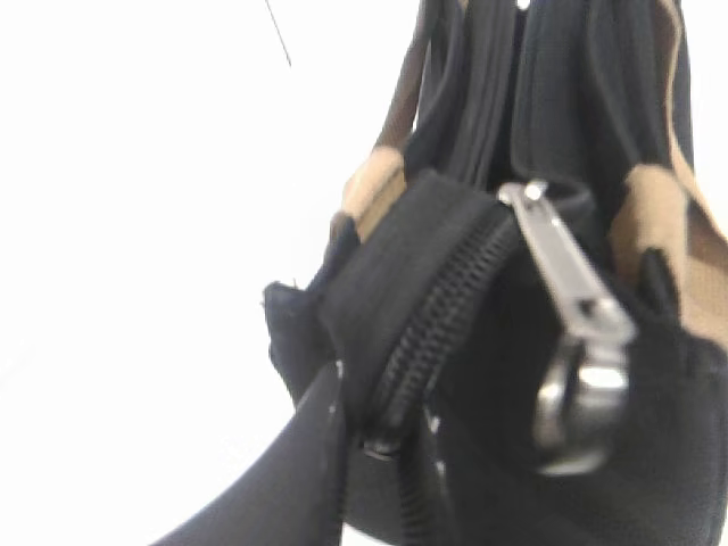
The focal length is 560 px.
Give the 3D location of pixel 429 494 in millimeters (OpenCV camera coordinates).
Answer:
(8, 32, 76)

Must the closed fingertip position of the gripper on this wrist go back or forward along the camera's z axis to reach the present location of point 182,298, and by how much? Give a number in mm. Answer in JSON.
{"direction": "forward", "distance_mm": 202}

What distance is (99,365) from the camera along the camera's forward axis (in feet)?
1.011

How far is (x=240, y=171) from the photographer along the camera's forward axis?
1.209 feet

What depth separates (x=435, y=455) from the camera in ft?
0.271

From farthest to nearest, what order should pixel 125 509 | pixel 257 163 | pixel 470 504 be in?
pixel 257 163 → pixel 125 509 → pixel 470 504

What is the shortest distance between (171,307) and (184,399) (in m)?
0.058

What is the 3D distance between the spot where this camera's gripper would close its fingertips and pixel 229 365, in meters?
0.189

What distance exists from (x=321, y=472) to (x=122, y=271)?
0.985 feet

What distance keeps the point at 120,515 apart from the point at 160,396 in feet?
0.186

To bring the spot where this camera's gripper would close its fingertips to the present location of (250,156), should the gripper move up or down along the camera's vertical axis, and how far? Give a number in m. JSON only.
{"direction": "up", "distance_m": 0.100}

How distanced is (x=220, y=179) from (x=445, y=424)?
308 millimetres

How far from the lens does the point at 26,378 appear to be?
12.26 inches

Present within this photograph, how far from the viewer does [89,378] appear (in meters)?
0.305

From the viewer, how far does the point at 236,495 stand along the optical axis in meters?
0.072

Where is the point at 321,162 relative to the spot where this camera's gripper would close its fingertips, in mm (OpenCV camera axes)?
(-32, -94, 238)

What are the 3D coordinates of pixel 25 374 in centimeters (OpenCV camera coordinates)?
(-19.0, 6.5, 31.3)

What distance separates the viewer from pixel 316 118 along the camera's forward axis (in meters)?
0.382

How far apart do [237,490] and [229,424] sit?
0.706 ft

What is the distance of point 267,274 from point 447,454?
0.246 metres

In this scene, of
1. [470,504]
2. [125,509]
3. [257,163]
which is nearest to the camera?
[470,504]

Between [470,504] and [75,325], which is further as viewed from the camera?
[75,325]

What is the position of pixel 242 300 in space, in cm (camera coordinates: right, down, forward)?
(-7.0, 2.4, 31.2)

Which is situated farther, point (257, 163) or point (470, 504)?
point (257, 163)

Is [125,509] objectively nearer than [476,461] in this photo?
No

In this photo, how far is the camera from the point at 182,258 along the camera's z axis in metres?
0.337

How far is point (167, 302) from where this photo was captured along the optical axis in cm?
32.2
